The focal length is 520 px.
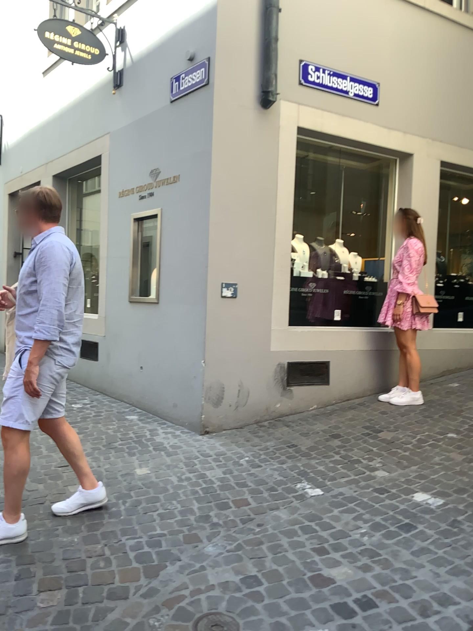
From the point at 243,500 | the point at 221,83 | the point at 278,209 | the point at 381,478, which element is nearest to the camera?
the point at 243,500

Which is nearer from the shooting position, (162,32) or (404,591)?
(404,591)

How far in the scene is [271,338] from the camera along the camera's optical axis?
442 centimetres

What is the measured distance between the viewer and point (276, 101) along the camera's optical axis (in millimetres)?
4336

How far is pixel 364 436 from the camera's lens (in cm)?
396

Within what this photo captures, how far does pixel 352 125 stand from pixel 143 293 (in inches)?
97.1

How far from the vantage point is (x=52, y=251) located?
243 cm

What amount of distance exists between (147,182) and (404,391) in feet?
9.92

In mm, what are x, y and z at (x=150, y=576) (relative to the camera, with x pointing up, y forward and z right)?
(-1133, 2256, -376)

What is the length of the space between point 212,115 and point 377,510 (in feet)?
9.92

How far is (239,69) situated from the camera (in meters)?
4.18

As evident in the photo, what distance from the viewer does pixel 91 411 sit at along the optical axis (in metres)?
4.76

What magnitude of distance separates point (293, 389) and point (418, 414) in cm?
106

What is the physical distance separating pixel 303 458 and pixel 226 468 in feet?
1.79

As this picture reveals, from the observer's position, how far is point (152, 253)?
189 inches

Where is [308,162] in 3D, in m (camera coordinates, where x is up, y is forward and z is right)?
(1.43, 4.95, 0.67)

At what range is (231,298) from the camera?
4.22 meters

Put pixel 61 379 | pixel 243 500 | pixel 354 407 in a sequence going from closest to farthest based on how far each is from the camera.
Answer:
1. pixel 61 379
2. pixel 243 500
3. pixel 354 407

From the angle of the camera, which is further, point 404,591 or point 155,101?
point 155,101

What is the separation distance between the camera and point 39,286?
2.46 m

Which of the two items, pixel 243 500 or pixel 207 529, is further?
pixel 243 500

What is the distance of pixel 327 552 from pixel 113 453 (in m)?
1.81

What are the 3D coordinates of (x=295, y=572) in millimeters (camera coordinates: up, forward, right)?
(-1114, 2260, 251)
